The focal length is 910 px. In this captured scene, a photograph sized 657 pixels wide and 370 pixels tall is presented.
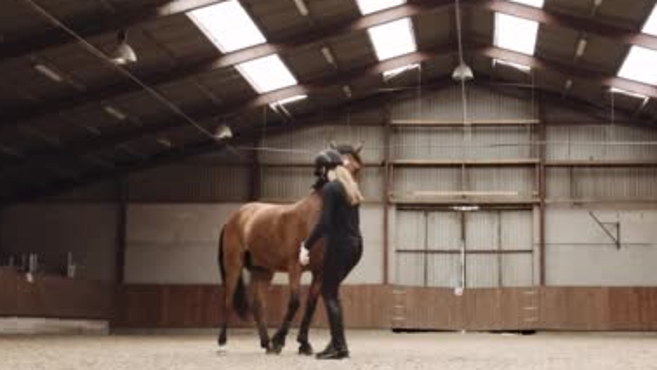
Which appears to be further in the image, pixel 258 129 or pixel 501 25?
pixel 258 129

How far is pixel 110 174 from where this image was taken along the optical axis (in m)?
30.5

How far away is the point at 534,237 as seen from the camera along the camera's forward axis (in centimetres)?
2838

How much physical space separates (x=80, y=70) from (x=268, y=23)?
175 inches

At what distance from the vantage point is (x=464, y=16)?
24.8 m

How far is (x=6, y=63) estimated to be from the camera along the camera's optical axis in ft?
66.8

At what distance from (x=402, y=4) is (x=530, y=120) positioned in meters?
8.72

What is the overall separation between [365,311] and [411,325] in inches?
58.2

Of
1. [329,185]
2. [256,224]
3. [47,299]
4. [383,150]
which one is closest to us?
[329,185]

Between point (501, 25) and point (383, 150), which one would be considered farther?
point (383, 150)

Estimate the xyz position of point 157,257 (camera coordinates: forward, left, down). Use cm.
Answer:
(3019, 554, 238)

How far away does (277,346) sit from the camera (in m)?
9.47

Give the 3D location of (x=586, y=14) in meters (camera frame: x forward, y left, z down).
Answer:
(21.10, -6.07, -4.02)

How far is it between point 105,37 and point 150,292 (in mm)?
11637

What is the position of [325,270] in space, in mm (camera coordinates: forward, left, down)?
(8058, 21, 751)

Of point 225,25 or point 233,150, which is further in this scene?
point 233,150

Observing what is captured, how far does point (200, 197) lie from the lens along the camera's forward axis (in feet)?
99.2

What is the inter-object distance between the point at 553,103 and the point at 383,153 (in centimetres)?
576

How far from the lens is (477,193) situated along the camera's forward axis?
28438 millimetres

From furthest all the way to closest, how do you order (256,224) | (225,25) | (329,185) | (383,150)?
(383,150)
(225,25)
(256,224)
(329,185)

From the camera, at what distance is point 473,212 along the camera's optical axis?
1133 inches

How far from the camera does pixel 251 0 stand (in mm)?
20042

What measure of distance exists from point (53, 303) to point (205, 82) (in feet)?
23.9
